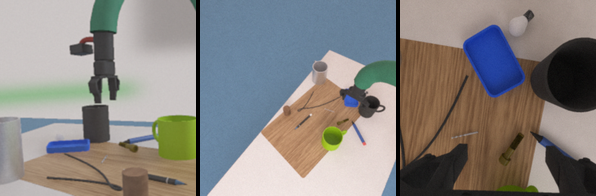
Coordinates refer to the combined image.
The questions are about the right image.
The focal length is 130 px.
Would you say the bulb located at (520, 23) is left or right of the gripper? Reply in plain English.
Relative to my fingers, the bulb located at (520, 23) is on my right.
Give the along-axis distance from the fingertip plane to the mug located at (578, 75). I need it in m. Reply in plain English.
To be level with the mug located at (578, 75), the gripper must still advance 0.091m.
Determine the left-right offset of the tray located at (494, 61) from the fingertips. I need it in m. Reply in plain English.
The arm's lateral step to align the jaws with the tray located at (494, 61) is 0.022m left.
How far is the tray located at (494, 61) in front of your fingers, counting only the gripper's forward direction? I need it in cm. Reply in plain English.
Projected onto the approach axis, the distance from the fingertips to the tray located at (494, 61) comes to 11.4cm.
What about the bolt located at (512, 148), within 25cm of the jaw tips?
yep
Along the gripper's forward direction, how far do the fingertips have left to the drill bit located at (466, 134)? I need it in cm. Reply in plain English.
In the pointing direction, the distance still to close between the jaws and the drill bit located at (466, 134) is 11.5cm.
